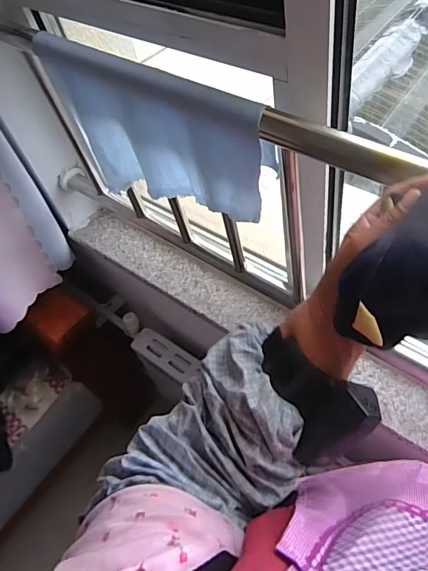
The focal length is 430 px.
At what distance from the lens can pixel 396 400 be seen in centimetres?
72.7

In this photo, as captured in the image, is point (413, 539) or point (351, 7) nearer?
point (413, 539)

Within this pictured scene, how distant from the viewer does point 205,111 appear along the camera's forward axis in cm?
47.9

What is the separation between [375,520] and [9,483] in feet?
3.343

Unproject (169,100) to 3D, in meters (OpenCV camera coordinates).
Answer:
(-0.055, -0.230, 0.503)

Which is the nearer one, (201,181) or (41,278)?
(201,181)

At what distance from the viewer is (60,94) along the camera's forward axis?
0.689 metres

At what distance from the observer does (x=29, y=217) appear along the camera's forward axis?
0.899 meters

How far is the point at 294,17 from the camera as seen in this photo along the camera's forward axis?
1.211 feet

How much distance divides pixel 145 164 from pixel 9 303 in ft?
1.534

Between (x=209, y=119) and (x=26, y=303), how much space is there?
2.191ft

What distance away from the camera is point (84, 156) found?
83.7 centimetres

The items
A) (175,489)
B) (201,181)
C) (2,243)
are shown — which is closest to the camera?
(175,489)

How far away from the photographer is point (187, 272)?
37.15 inches

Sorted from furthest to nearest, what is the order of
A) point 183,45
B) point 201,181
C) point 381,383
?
point 381,383 → point 201,181 → point 183,45

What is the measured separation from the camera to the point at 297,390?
33.7 cm

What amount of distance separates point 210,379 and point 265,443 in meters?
0.060

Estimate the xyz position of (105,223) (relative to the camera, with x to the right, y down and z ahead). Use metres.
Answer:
(-0.250, -0.160, 1.051)

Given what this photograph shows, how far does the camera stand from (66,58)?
22.48 inches

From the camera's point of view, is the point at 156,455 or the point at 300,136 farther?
the point at 300,136

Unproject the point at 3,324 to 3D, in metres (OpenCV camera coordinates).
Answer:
(-0.404, 0.058, 0.952)

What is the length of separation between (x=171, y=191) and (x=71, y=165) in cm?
39.0

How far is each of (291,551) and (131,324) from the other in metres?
0.912
